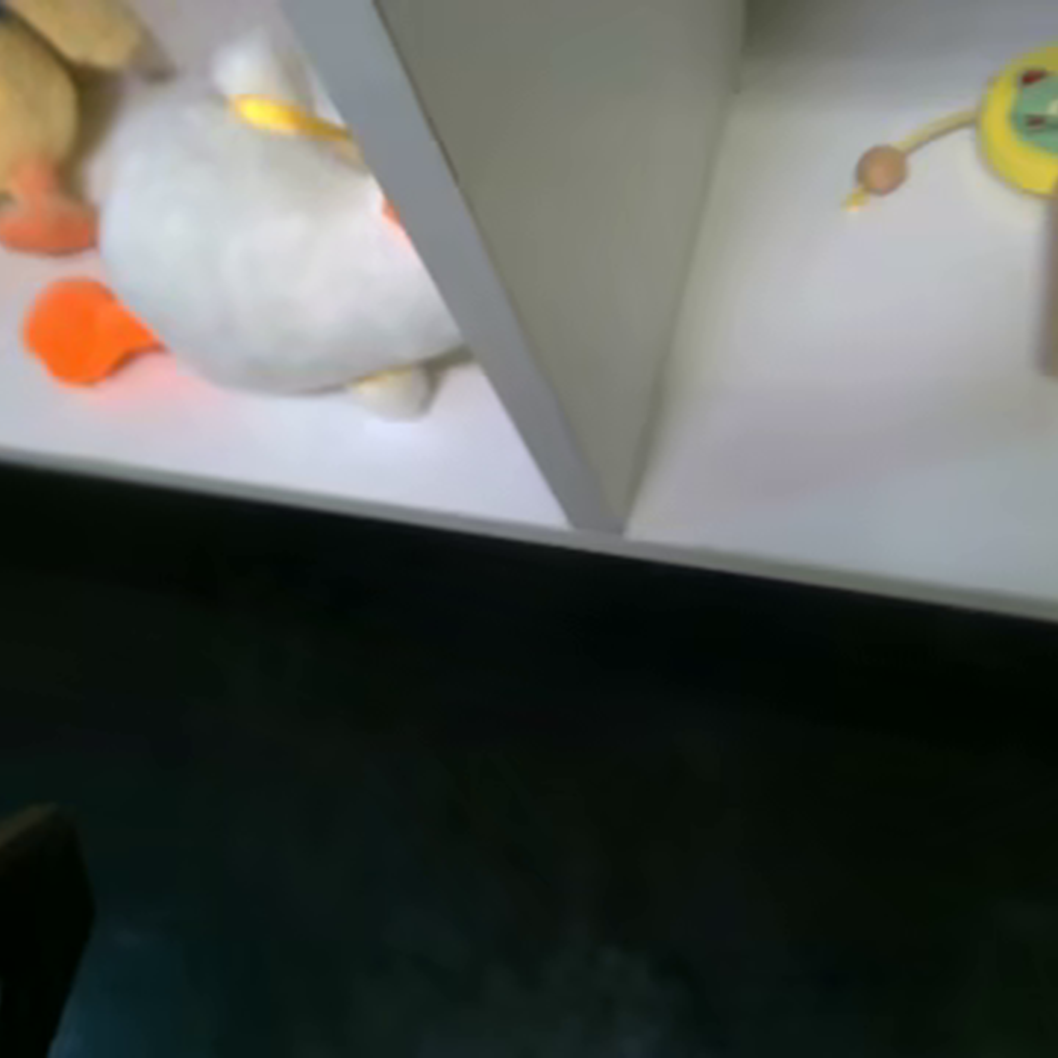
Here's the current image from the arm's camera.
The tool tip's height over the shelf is 0.113 m.
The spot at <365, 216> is 0.060 m above the shelf.
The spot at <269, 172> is 0.066 m above the shelf.
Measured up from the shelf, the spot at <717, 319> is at 0.000 m.
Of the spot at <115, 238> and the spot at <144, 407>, the spot at <144, 407> is lower.
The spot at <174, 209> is 0.067 m above the shelf.
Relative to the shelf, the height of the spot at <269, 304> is 0.051 m.
